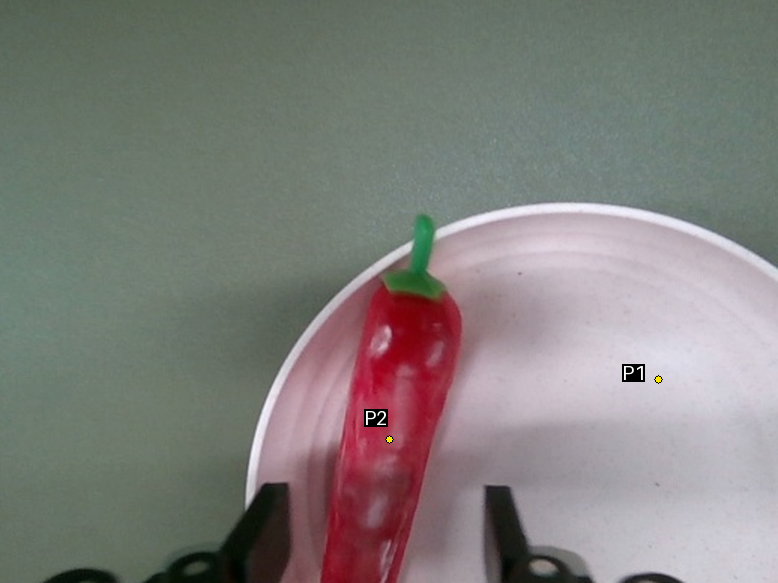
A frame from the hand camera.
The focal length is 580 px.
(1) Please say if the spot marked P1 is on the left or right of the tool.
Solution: Right.
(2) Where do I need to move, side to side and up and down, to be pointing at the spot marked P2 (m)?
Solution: Right 0.000 metres, up 0.017 metres.
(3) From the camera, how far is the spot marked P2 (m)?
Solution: 0.177 metres.
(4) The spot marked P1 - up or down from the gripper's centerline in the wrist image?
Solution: Up.
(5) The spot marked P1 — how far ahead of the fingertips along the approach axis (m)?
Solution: 0.024 metres.
